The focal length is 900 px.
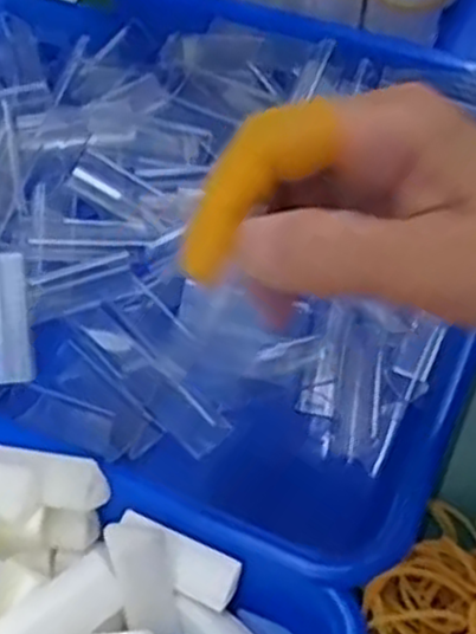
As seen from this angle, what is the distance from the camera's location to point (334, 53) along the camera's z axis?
0.435 m

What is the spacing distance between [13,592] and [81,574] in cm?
2.2

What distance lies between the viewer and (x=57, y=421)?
36.5 centimetres

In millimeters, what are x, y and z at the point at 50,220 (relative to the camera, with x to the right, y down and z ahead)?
(-84, -43, 407)

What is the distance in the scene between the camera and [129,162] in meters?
0.433

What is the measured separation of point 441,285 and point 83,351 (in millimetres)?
189

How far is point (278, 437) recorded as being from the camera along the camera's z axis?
401 mm

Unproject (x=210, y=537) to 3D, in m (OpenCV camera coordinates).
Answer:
(-0.010, 0.077, 0.315)

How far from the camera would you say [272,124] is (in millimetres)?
245

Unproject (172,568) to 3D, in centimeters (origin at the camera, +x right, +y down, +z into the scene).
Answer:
(-2.3, 8.7, 31.3)

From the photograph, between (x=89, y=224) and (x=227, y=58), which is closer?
(x=89, y=224)

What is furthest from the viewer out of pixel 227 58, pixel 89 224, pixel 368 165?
pixel 227 58

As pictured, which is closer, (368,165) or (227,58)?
(368,165)

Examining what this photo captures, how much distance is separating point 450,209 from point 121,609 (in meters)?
0.168

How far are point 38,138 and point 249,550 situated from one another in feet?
0.739

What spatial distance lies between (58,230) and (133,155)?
5.7 centimetres

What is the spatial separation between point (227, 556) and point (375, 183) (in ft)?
0.466

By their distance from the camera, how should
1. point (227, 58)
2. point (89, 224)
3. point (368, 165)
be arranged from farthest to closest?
point (227, 58) → point (89, 224) → point (368, 165)

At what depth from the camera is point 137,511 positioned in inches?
12.68

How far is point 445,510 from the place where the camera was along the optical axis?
350mm

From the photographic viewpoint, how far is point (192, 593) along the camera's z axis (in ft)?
1.018

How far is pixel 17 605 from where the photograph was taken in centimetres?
28.3
